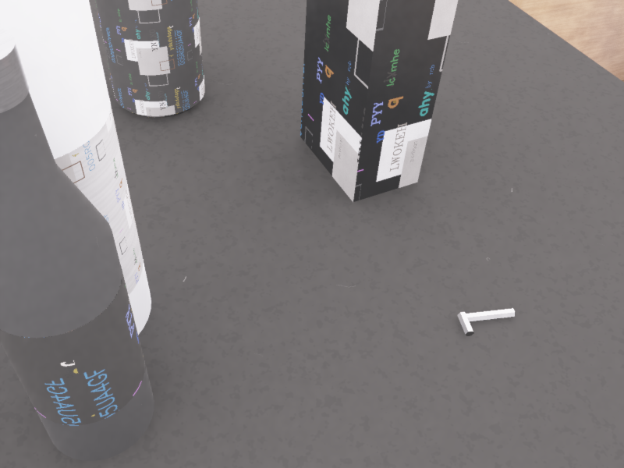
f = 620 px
distance camera the hex key located at (482, 317)
Reply in plain English.
=> It's 16.5 inches away.
Now find how far the hex key located at (482, 317) is from point (10, 136). Reply in plain English.
=> 12.4 inches or so.
Which one is deeper in the image, point (64, 307) or point (147, 441)? Reply in plain English.
=> Farther: point (147, 441)
